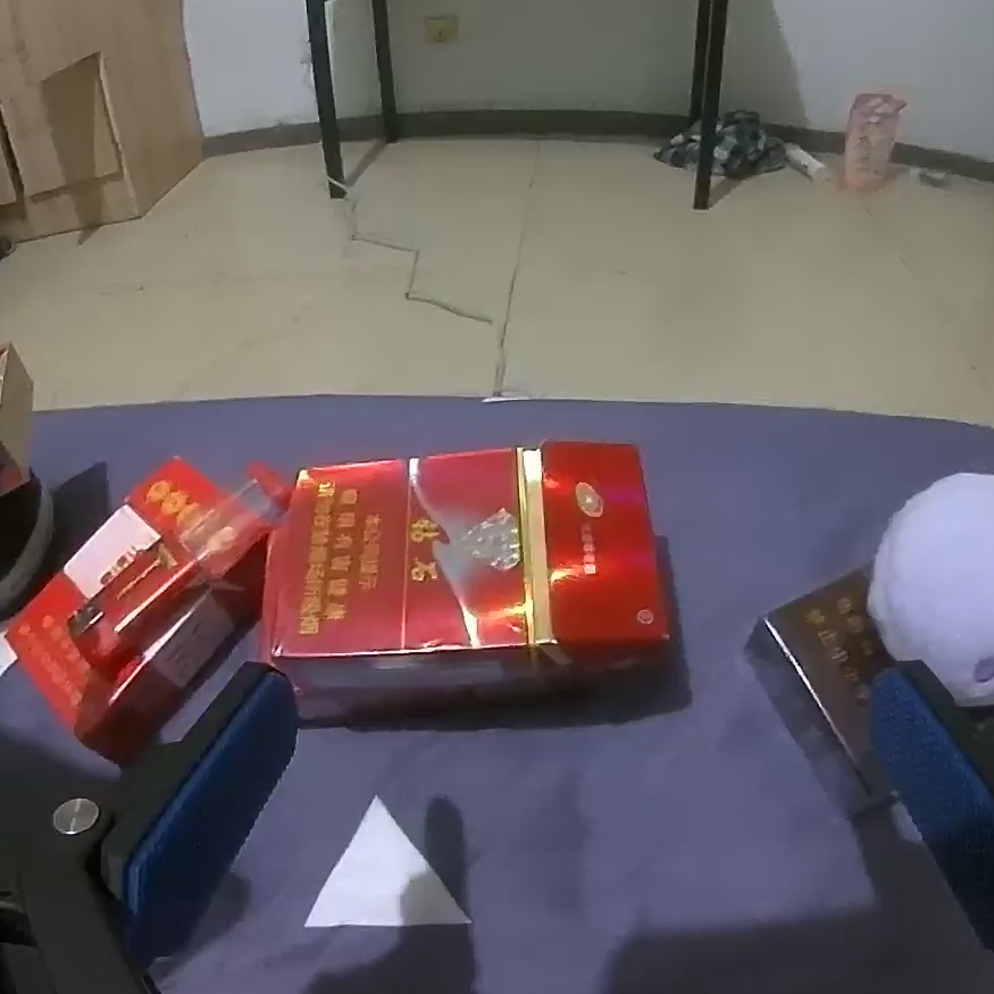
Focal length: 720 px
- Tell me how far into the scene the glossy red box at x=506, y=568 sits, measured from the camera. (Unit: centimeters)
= 16.8
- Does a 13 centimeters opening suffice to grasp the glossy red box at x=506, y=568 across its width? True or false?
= True
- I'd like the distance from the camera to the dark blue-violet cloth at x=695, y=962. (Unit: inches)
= 5.9
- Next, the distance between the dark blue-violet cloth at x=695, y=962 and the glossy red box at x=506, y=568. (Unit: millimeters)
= 115
